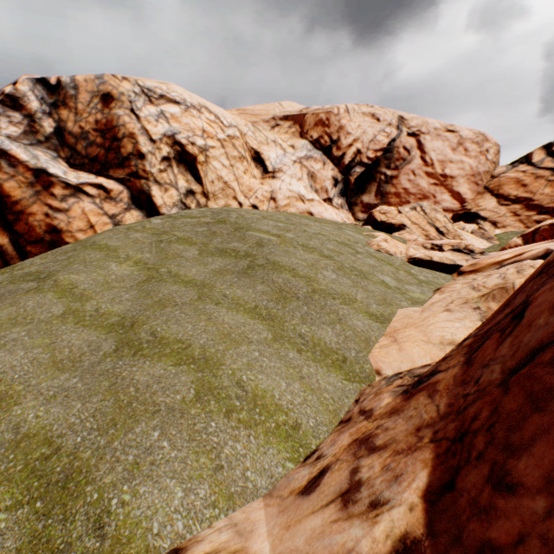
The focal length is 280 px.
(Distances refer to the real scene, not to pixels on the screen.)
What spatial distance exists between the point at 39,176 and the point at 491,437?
78.7 ft

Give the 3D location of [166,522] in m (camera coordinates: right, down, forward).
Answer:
(-1.47, 3.26, 3.68)

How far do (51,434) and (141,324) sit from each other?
11.7ft

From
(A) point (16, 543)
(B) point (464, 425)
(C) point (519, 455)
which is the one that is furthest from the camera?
(A) point (16, 543)

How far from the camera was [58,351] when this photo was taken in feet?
24.2

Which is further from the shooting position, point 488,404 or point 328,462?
point 328,462

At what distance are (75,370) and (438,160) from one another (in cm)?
4288

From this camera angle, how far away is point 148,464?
4344 mm

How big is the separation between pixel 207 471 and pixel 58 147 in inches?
973

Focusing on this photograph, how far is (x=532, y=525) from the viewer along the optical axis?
1.60m

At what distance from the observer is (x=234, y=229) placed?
53.7ft

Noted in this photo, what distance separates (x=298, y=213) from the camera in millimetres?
28422

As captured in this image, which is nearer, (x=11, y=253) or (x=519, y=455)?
(x=519, y=455)

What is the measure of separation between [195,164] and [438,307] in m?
20.5

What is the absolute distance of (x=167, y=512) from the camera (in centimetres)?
378

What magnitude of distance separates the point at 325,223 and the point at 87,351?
19204 mm

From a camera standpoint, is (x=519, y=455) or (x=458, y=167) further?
(x=458, y=167)

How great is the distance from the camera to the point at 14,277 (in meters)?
12.3

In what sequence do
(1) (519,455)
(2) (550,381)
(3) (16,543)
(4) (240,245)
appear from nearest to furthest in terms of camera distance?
(1) (519,455) < (2) (550,381) < (3) (16,543) < (4) (240,245)

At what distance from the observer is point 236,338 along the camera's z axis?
25.5 feet

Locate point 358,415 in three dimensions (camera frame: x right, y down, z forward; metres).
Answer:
(1.63, 2.77, 5.52)

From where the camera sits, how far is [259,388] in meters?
6.17

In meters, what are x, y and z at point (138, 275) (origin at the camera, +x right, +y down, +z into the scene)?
(-5.93, -0.06, 11.82)
